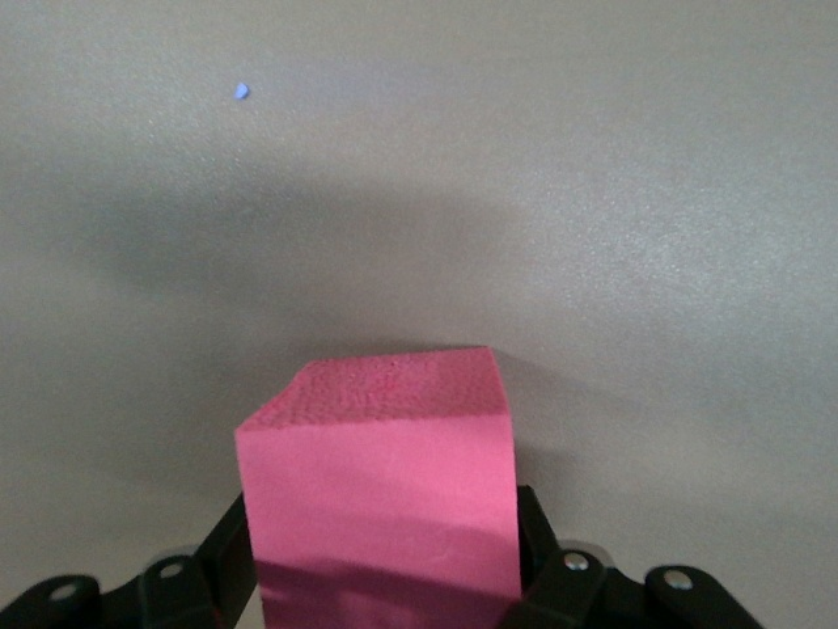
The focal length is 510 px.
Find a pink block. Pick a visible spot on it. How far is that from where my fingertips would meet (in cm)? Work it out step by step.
Where the fingertips would meet: at (388, 501), depth ≈ 16.4 cm
Pink block: at (376, 465), depth ≈ 10.7 cm
Ahead = object depth - fingertip depth = 10.7 - 16.4 = -5.7 cm
Right of the fingertips ≈ 0.1 cm
Down from the fingertips ≈ -2.8 cm
Straight-line distance = √(ahead² + right² + down²) = √((-5.7)² + 0.1² + (-2.8)²) = 6.4 cm
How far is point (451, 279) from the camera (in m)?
0.161
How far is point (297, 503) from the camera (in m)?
0.110
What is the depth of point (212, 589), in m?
0.115
